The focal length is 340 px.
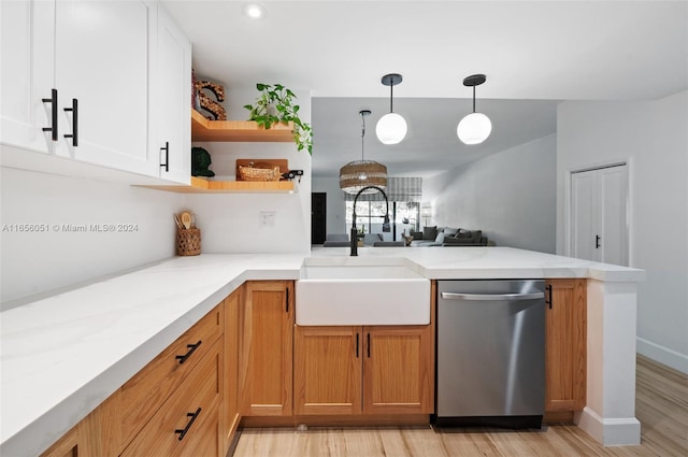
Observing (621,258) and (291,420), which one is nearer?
(291,420)

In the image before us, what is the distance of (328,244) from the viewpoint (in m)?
6.13

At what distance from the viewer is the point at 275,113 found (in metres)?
2.16

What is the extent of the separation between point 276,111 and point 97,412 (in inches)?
73.6

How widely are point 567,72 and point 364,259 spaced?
6.02 feet

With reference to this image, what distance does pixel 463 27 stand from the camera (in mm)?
1735

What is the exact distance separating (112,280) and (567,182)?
4484mm

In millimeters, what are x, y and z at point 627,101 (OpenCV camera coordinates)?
(2734, -1224, 3275)

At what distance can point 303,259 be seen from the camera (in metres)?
2.16

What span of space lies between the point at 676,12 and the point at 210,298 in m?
2.48

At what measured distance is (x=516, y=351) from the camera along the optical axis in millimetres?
1798

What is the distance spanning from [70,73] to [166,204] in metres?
1.24

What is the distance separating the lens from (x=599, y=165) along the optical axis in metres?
3.54

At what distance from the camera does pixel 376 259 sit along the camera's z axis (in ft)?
7.50

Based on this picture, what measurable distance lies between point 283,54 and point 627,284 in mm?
2282

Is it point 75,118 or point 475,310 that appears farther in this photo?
point 475,310

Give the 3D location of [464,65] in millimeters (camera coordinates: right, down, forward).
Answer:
(759, -1025, 2129)

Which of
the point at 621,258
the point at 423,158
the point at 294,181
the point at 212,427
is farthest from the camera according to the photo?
the point at 423,158

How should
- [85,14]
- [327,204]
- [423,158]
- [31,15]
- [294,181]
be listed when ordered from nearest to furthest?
[31,15], [85,14], [294,181], [423,158], [327,204]

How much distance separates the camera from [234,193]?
243 cm

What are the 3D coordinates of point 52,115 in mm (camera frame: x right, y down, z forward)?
(-760, -294, 884)

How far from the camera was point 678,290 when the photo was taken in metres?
2.86
